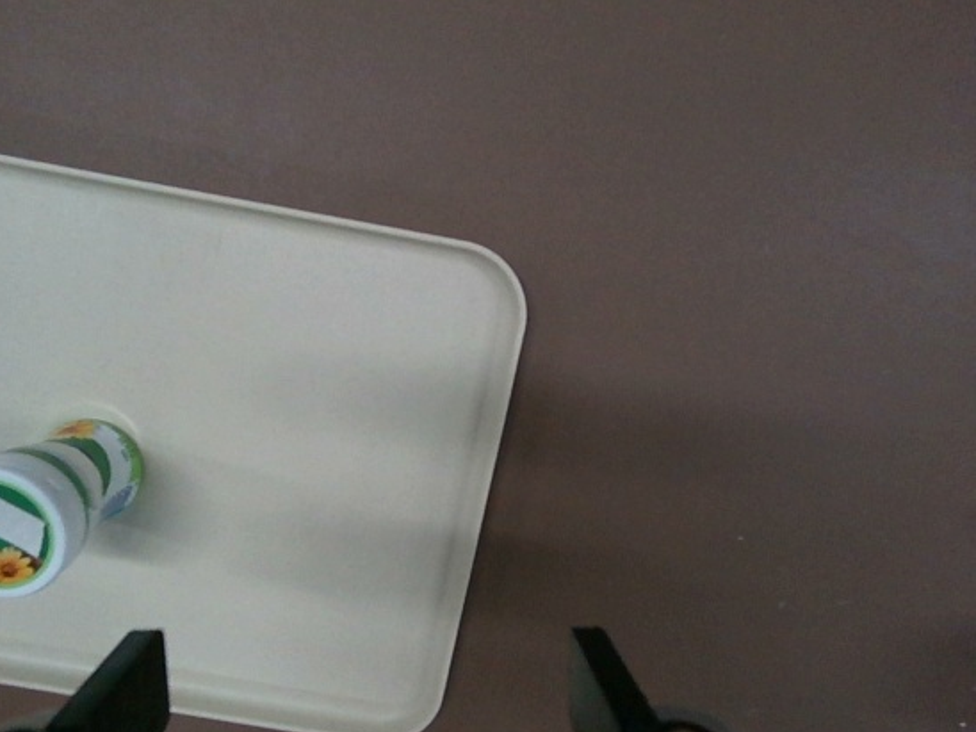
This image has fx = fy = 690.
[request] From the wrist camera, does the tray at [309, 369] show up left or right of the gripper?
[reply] left
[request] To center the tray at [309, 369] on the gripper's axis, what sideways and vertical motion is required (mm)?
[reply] left: 42 and up: 44
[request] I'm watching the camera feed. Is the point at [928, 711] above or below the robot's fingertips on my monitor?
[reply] below
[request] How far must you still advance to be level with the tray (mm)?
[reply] 185
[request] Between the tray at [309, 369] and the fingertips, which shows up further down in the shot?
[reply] the fingertips
